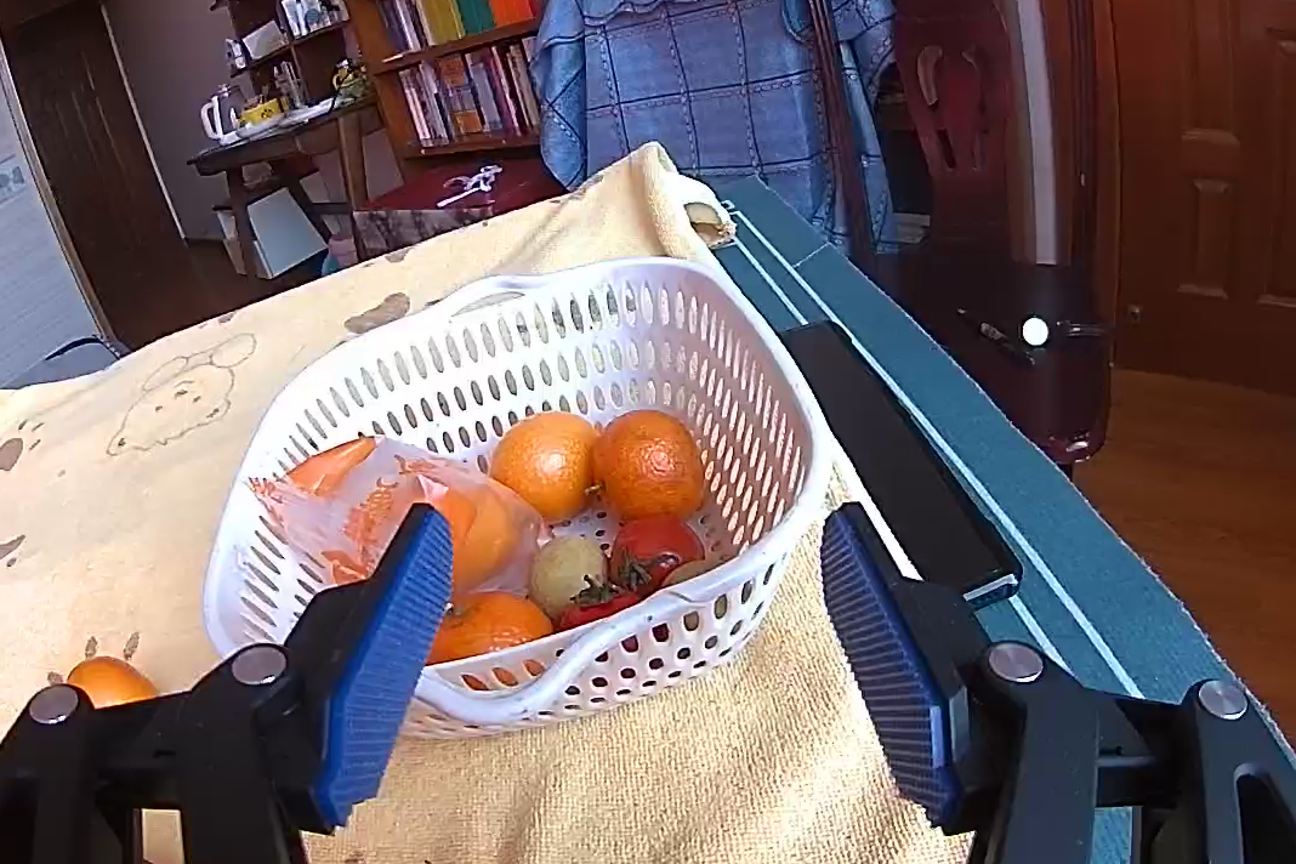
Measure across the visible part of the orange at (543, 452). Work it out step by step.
Real size ≈ 3.4 cm
Edge pixels: (512, 427), (589, 489)
Size in the image = √((589 - 512)² + (489 - 427)²) = 99 px
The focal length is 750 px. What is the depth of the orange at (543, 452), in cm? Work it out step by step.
Distance from the camera = focal length · real size / size in the image = 750 · 3.4 / 99 = 25.8 cm
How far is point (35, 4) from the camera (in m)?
3.36
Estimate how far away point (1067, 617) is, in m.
0.18
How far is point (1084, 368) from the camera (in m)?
0.68
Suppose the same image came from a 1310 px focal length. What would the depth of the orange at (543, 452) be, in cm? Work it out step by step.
Distance from the camera = focal length · real size / size in the image = 1310 · 3.4 / 99 = 45.0 cm
